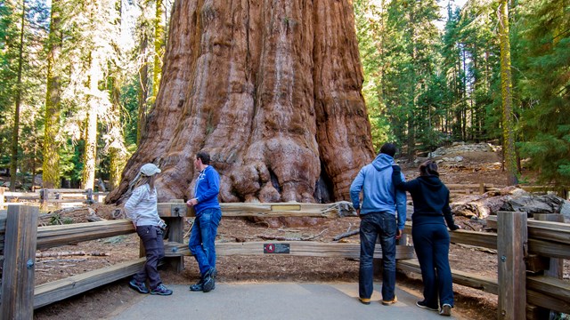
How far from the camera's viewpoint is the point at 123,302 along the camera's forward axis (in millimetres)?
4984

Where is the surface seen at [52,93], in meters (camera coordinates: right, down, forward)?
(-13.03, -3.71, 21.70)

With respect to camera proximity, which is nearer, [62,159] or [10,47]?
[10,47]

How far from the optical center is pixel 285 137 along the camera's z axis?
10195mm

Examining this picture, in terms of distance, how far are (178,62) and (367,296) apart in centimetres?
1037

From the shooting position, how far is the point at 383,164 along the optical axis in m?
5.31

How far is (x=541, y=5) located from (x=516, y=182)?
9.64 m

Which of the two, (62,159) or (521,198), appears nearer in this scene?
(521,198)

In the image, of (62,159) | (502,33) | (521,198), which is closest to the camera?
(521,198)

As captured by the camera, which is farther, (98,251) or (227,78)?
(227,78)

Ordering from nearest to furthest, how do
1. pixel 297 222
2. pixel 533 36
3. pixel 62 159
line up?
1. pixel 297 222
2. pixel 533 36
3. pixel 62 159

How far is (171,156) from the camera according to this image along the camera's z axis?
10195 millimetres

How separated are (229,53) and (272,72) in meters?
1.54

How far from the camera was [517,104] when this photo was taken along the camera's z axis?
91.6ft

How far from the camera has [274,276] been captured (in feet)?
21.0

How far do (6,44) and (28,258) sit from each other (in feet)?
116

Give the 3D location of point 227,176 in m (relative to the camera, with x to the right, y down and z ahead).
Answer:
(-1.43, 0.41, 9.62)

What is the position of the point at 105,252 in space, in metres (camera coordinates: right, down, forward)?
(-3.49, 1.81, 7.55)

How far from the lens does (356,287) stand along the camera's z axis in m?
5.99

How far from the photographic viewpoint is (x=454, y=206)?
41.5 ft

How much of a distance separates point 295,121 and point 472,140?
43.9 metres

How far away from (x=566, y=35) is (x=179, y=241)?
17.0m

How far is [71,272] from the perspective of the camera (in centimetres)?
594
